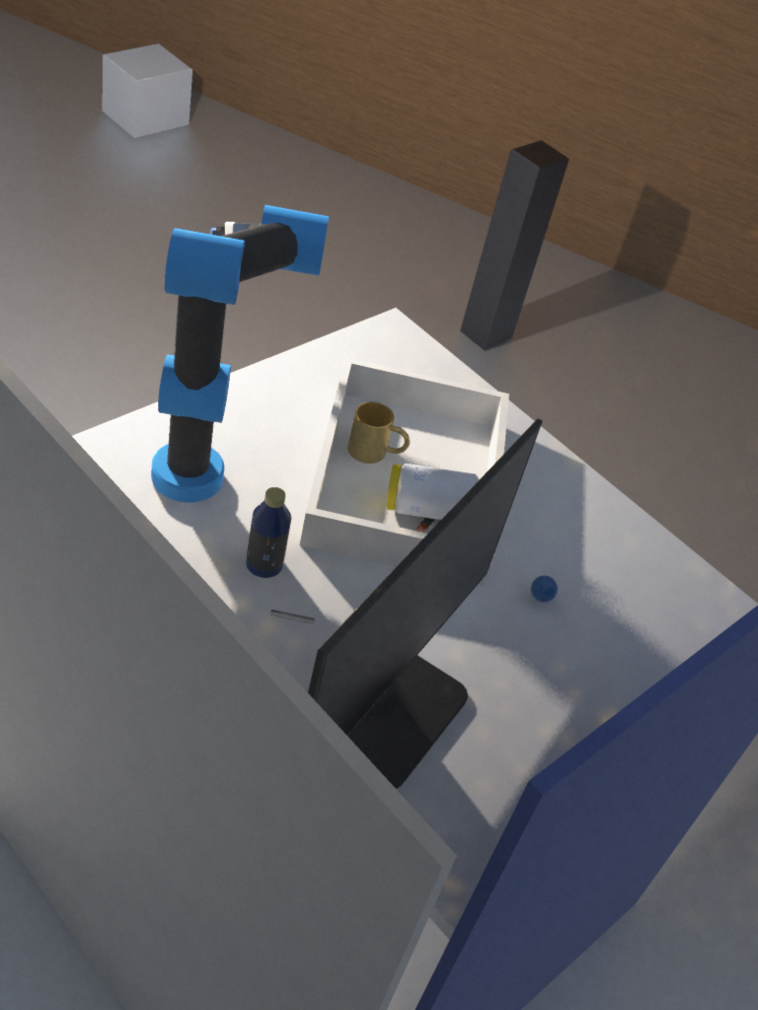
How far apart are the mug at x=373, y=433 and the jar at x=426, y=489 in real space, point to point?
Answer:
Roughly 0.16 meters
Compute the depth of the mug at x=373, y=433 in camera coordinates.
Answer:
Roughly 1.98 meters
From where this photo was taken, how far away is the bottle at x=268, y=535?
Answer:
Roughly 1.75 meters
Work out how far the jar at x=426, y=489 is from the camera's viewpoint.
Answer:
Roughly 1.89 meters
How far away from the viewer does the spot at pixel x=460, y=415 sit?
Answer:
Roughly 2.15 meters
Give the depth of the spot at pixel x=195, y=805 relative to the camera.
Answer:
Roughly 1.52 meters
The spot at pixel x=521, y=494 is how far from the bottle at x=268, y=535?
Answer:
Roughly 0.51 meters
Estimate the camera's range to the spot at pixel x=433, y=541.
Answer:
Roughly 1.40 meters
